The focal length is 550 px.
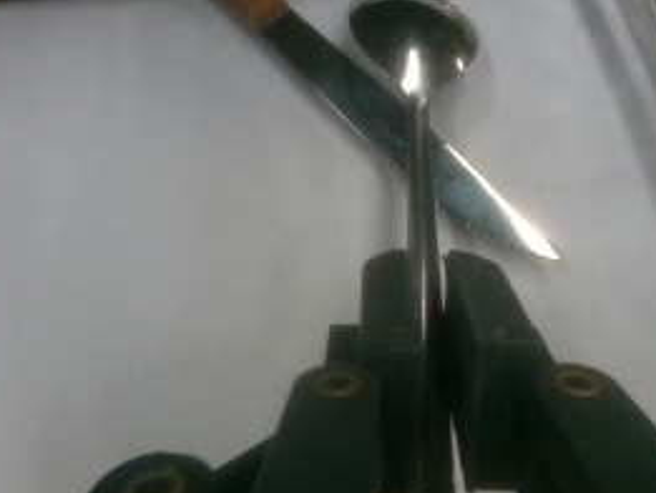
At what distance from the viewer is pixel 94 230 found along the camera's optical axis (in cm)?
14.8

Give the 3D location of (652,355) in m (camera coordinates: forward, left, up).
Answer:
(0.125, -0.079, -0.027)

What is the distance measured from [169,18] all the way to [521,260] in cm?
12.7

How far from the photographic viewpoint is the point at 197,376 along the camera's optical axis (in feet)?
0.434

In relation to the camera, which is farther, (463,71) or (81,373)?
(463,71)

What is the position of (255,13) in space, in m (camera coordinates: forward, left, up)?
(0.164, 0.021, 0.068)

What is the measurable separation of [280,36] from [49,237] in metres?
0.084

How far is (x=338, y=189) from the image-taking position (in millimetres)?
148

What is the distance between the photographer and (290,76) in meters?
0.162

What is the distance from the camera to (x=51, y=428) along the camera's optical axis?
0.130 m

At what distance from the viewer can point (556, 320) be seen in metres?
0.130

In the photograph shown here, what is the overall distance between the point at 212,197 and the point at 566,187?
96 mm

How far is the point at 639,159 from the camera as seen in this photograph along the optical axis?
0.475ft

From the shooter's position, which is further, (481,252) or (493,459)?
(481,252)

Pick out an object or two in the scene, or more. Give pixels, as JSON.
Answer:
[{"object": "knife", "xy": [398, 121]}]

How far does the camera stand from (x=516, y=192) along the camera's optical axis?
144mm

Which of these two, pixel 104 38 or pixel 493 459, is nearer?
pixel 493 459

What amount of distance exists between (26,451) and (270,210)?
0.079 metres
